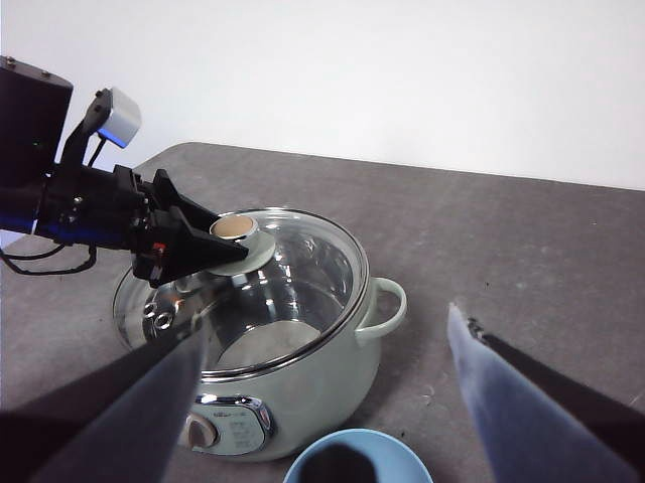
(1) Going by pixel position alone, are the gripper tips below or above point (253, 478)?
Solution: above
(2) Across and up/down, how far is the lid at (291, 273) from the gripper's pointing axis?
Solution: left: 4.3 centimeters, down: 14.6 centimeters
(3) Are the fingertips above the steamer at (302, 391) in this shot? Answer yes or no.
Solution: yes
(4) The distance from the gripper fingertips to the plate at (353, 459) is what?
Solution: 29.8 centimeters
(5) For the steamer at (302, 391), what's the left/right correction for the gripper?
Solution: left: 2.1 centimeters
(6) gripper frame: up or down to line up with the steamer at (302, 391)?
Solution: down
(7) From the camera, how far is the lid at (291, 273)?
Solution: 50.8 centimeters
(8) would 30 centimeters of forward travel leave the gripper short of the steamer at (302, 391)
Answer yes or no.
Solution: no
